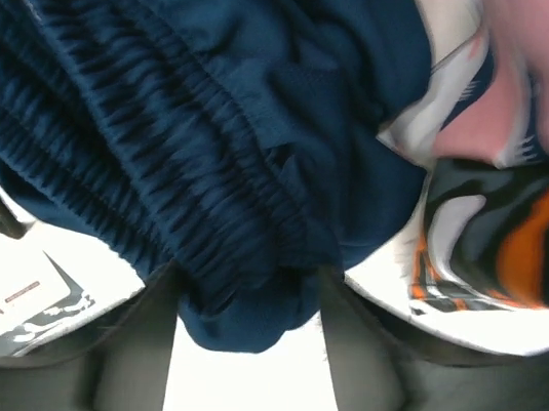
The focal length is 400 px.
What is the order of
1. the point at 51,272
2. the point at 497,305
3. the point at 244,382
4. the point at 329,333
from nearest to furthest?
the point at 329,333, the point at 497,305, the point at 51,272, the point at 244,382

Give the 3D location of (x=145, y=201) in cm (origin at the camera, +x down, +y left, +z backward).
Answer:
(-0.1, 3.8, -11.7)

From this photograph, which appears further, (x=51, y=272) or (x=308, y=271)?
(x=51, y=272)

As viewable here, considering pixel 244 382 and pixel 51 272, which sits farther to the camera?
pixel 244 382

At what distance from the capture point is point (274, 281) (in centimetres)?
14.6

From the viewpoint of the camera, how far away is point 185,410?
260 mm

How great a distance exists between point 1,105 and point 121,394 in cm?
10.8

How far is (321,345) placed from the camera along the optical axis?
261 mm

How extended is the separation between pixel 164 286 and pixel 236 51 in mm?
77

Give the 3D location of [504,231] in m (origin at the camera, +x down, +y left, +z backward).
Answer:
(0.007, -0.065, -0.117)

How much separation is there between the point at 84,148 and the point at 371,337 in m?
0.12

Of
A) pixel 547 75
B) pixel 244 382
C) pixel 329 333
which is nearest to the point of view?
pixel 547 75

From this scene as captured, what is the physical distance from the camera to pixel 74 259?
0.20 m

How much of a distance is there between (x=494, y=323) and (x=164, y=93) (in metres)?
0.26

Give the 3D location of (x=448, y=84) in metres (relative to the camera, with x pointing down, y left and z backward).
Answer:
(-0.058, -0.083, -0.197)

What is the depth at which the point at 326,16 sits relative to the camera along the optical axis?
0.503 feet

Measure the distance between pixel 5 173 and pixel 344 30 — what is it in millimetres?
150

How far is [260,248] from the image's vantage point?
127 millimetres

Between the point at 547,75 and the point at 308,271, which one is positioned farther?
the point at 308,271

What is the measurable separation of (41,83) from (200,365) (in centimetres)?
19.0

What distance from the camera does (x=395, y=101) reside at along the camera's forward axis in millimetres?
190

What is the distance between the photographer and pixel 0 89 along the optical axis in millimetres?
131

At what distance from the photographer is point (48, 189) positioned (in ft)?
0.46
